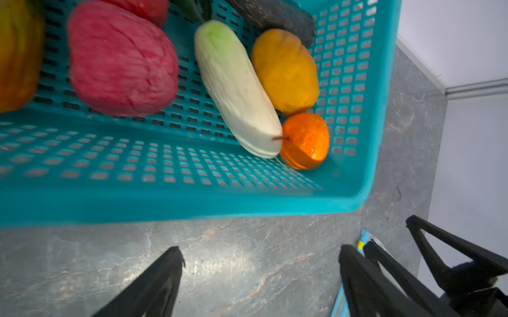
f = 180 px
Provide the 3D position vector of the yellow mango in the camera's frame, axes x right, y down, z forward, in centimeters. [2.8, -7.6, 17.2]
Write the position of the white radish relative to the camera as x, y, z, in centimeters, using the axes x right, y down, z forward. [-1.9, -5.7, 15.9]
